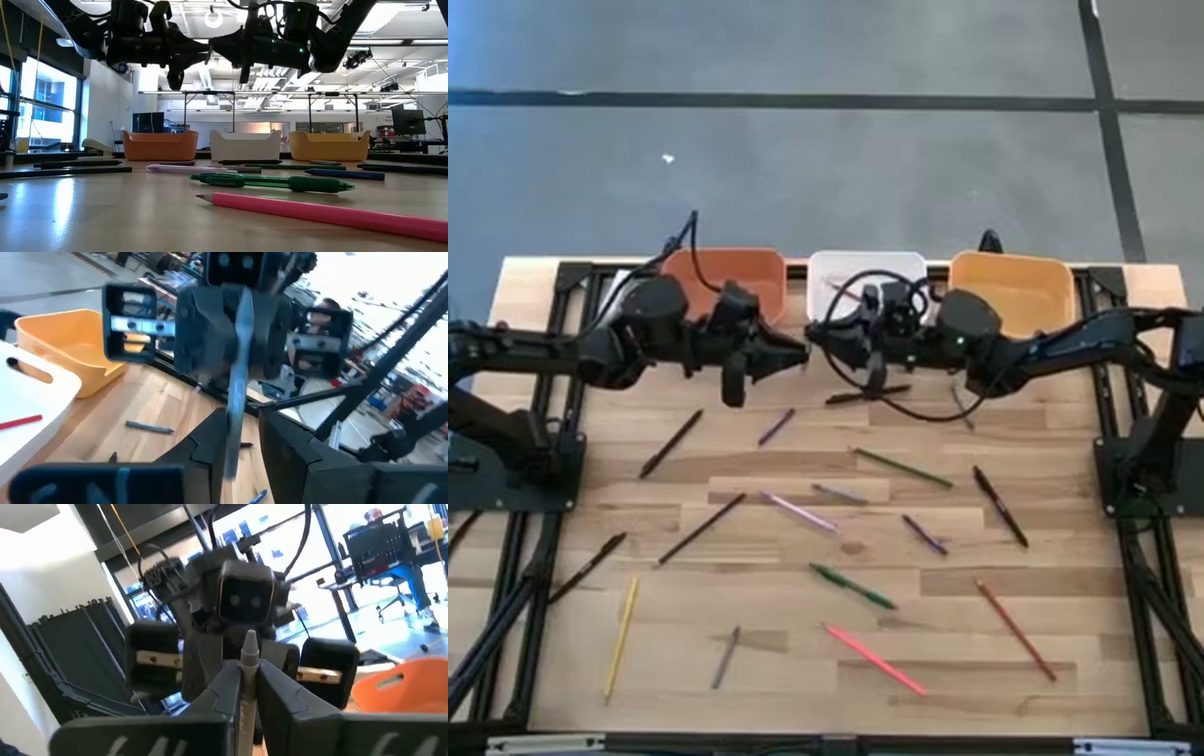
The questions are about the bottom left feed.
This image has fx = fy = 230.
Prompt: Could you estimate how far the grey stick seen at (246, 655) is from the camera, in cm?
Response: 9.5 centimeters

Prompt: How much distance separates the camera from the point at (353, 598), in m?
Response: 3.322 meters

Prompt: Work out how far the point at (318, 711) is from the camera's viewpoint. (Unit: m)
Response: 0.061 meters

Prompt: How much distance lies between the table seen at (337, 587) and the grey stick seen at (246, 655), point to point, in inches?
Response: 88.0 inches

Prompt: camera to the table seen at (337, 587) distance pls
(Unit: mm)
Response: 2061 millimeters

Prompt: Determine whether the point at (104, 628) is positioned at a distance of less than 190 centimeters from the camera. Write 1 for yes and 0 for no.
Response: 0

